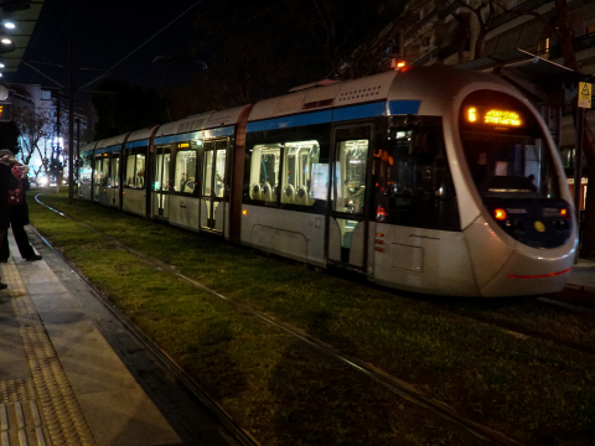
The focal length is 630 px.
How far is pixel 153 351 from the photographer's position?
6.08 metres

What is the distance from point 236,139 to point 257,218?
2.09m

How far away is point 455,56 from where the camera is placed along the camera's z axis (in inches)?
1446

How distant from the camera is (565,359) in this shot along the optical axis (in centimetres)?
593

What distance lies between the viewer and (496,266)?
7578 millimetres

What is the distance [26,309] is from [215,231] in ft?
23.8

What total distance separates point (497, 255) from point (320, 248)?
323cm

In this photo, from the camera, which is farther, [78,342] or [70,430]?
[78,342]

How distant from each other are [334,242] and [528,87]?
4590mm

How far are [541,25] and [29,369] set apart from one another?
28109 millimetres

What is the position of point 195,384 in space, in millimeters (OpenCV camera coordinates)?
(-832, 1315, 5165)

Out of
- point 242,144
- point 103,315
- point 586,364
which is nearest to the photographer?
point 586,364

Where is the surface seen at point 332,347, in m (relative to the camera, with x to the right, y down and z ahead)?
(0.35, 1.24, 6.34)

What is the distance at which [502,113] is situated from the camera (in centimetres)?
832

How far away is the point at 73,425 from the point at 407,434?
2227mm

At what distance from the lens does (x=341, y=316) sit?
299 inches

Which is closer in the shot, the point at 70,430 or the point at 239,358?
the point at 70,430

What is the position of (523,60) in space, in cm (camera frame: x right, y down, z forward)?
(344, -248, 962)

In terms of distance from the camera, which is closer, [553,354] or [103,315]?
[553,354]

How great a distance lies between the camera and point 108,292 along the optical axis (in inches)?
343

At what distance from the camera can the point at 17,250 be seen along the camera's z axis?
12.9 m

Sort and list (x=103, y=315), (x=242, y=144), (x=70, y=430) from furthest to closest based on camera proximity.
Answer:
(x=242, y=144), (x=103, y=315), (x=70, y=430)

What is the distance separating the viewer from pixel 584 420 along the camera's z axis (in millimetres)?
4480
